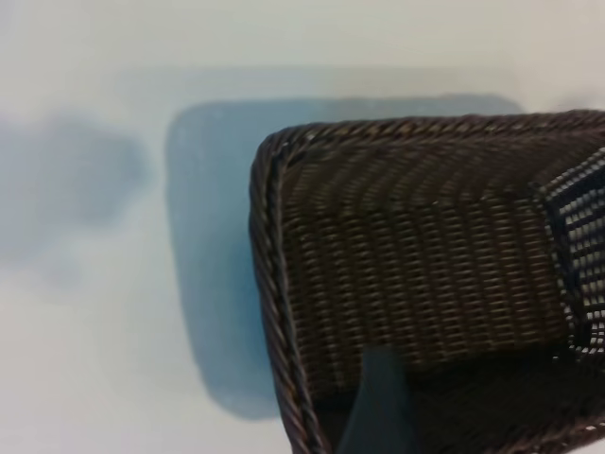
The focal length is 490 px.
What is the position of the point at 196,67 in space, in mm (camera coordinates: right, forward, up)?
(-79, 343, 102)

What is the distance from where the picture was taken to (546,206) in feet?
1.356

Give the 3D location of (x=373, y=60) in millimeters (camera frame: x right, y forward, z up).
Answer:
(53, 403, 127)

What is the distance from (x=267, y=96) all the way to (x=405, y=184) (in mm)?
118

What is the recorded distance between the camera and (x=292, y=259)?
327mm

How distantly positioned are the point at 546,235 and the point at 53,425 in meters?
0.377

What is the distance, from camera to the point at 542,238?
40.7 cm

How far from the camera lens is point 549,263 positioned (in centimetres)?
40.4

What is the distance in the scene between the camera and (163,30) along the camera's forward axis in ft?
1.119

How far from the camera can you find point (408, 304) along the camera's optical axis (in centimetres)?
35.1

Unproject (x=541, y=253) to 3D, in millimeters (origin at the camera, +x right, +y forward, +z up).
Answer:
(190, 403, -32)

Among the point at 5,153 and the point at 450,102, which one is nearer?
the point at 5,153

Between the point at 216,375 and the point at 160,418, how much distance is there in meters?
0.038

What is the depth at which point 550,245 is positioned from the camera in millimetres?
410

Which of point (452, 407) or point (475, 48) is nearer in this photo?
point (452, 407)

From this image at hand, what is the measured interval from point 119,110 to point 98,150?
0.102ft

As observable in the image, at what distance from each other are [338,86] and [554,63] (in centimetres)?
24.0

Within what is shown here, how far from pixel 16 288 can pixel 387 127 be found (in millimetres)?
228

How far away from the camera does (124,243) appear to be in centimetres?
29.5

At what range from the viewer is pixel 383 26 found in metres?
0.416
